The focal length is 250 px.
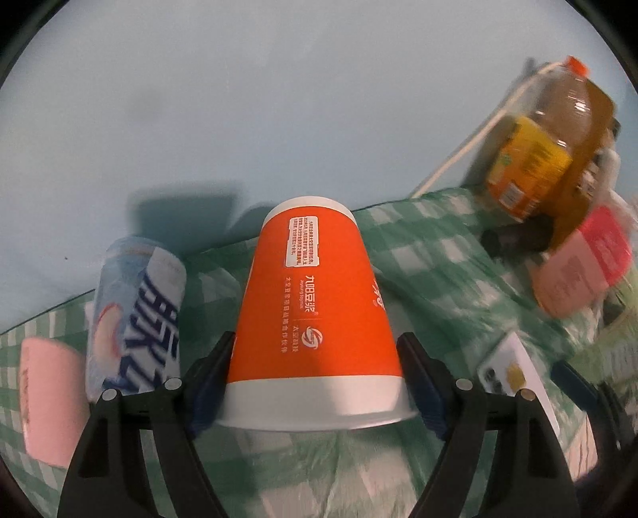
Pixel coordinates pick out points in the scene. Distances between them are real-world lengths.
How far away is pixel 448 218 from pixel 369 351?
23.5cm

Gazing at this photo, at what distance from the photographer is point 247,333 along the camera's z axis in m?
0.086

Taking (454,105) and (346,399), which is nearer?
(346,399)

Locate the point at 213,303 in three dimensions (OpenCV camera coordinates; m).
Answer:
(-0.083, 0.028, 0.181)

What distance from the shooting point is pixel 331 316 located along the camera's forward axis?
0.083 metres

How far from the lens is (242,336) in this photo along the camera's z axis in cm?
8.8

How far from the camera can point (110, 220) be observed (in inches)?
5.48

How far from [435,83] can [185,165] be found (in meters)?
0.210

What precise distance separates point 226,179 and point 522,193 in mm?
323

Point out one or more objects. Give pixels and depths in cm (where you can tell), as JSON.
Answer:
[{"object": "pink cup", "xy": [48, 398]}, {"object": "orange paper cup", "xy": [315, 315], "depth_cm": 8.3}, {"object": "green-checked worktop", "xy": [430, 271], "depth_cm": 21.3}, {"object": "blue-and-white can", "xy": [135, 315], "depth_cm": 10.8}]

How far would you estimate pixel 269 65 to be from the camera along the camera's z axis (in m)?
0.107

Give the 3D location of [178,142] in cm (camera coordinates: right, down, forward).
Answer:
(-9.0, -8.1, 12.4)

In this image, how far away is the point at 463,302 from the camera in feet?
0.643

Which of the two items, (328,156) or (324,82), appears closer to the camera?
(324,82)

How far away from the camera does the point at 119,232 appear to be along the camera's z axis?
153 millimetres

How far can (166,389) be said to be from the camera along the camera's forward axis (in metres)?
0.064

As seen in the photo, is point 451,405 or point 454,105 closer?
point 451,405

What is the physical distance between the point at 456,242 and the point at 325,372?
0.749 feet
